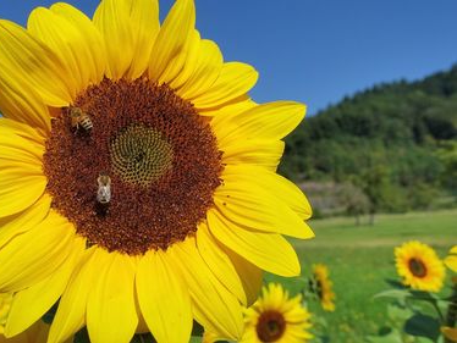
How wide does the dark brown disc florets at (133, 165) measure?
78 mm.
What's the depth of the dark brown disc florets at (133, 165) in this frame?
401 mm.
